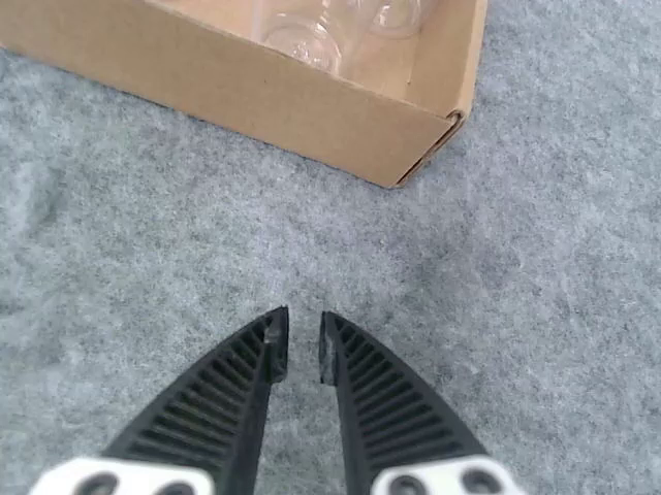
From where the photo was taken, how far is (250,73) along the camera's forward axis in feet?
0.48

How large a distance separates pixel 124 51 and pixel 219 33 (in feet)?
0.13

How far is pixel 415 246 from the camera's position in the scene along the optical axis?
18.6 centimetres

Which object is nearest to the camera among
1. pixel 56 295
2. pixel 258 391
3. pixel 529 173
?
pixel 258 391

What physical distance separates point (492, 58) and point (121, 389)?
211mm

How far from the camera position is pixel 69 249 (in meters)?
0.15

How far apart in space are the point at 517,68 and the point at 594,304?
0.384 feet

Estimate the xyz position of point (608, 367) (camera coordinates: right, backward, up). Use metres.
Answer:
(0.111, -0.192, -0.049)

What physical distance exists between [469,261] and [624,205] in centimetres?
9.0

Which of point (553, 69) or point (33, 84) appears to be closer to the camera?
point (33, 84)

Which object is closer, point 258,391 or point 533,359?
point 258,391

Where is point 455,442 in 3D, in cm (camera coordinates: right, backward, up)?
(2.2, -8.7, -3.6)

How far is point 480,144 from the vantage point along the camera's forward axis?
0.21 meters

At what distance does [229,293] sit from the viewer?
0.16 m

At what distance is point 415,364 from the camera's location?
0.566 feet

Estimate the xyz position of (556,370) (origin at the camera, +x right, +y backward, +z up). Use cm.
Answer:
(8.6, -18.6, -4.9)

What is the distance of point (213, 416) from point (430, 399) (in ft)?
0.15

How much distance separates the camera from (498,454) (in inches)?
6.70

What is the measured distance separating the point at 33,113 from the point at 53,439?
0.360ft

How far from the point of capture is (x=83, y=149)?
165 mm

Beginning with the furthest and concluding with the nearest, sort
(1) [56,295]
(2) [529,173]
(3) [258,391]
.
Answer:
(2) [529,173], (1) [56,295], (3) [258,391]

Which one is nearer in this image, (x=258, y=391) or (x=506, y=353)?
(x=258, y=391)

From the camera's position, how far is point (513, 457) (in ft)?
0.56
